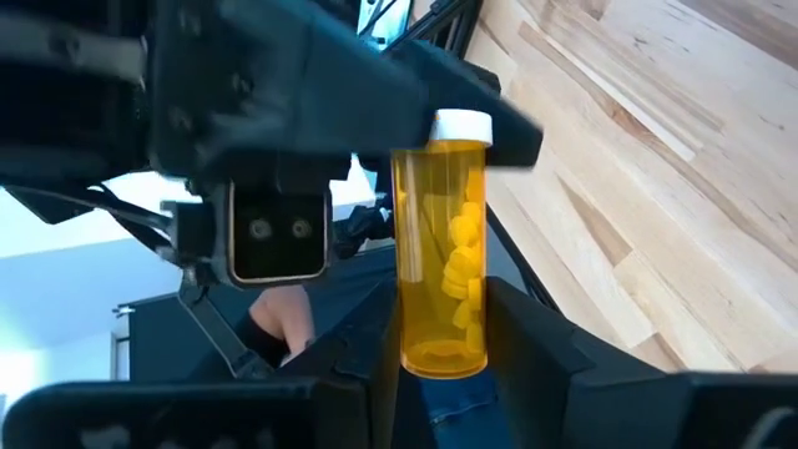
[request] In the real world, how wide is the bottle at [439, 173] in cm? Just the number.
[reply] 2.1
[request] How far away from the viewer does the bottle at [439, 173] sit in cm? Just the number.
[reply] 9.3
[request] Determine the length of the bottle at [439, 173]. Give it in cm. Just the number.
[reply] 6.3
